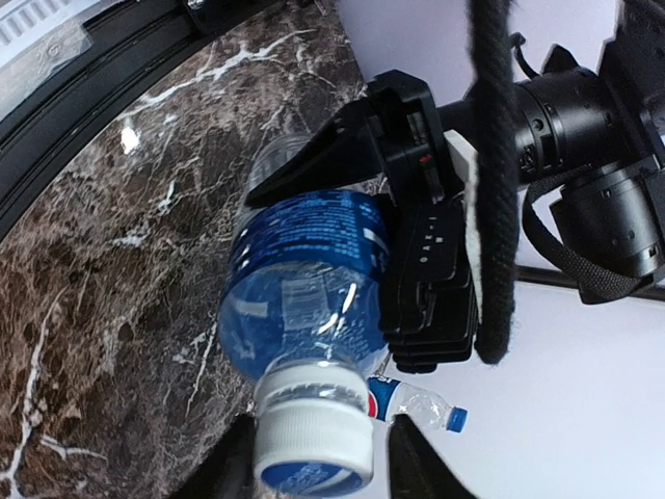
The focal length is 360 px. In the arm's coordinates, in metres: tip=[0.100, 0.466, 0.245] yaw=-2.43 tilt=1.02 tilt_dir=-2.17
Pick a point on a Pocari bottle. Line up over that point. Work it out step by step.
Pocari bottle: at (298, 312)
Where the gripper would land: (63, 284)
Error right in the image ≈ 0.011 m
Error up in the image ≈ 0.030 m, after correcting for the viewing angle (in raw pixels, the point is below the landing spot)
Image right, in the arm's axes = (cos(yaw), sin(yaw)) = (cos(-2.43), sin(-2.43)) = (-0.757, -0.653)
Image up, in the arm's axes = (-sin(yaw), cos(yaw)) = (0.653, -0.757)
Move = error right × image right + error up × image up = 0.011 × (-0.757, -0.653) + 0.030 × (0.653, -0.757) = (0.011, -0.030) m
Target = tip + move = (0.100, 0.466) + (0.011, -0.030) = (0.111, 0.436) m
Distance to move = √(0.011² + (-0.030)²) = 0.032 m
Lined up before moving (within 0.02 m)? 0.032 ≥ 0.02, so no
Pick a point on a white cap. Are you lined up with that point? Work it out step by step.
White cap: at (313, 446)
Where the gripper would land: (63, 284)
Error right in the image ≈ -0.019 m, after correcting for the viewing angle (in raw pixels, the point is right of the landing spot)
Error up in the image ≈ 0.014 m, after correcting for the viewing angle (in raw pixels, the point is below the landing spot)
Image right, in the arm's axes = (cos(yaw), sin(yaw)) = (cos(-2.43), sin(-2.43)) = (-0.757, -0.653)
Image up, in the arm's axes = (-sin(yaw), cos(yaw)) = (0.653, -0.757)
Move = error right × image right + error up × image up = -0.019 × (-0.757, -0.653) + 0.014 × (0.653, -0.757) = (0.024, 0.002) m
Target = tip + move = (0.100, 0.466) + (0.024, 0.002) = (0.124, 0.468) m
Distance to move = √(0.024² + 0.002²) = 0.024 m
Lined up (within 0.02 m)? 0.024 ≥ 0.02, so no
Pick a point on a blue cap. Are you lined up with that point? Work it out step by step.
Blue cap: at (458, 415)
Where the gripper would land: (63, 284)
Error right in the image ≈ 0.281 m
Error up in the image ≈ -0.200 m
Image right, in the arm's axes = (cos(yaw), sin(yaw)) = (cos(-2.43), sin(-2.43)) = (-0.757, -0.653)
Image up, in the arm's axes = (-sin(yaw), cos(yaw)) = (0.653, -0.757)
Move = error right × image right + error up × image up = 0.281 × (-0.757, -0.653) + (-0.200) × (0.653, -0.757) = (-0.343, -0.032) m
Target = tip + move = (0.100, 0.466) + (-0.343, -0.032) = (-0.243, 0.434) m
Distance to move = √((-0.343)² + (-0.032)²) = 0.344 m
Lined up (within 0.02 m)? 0.344 ≥ 0.02, so no
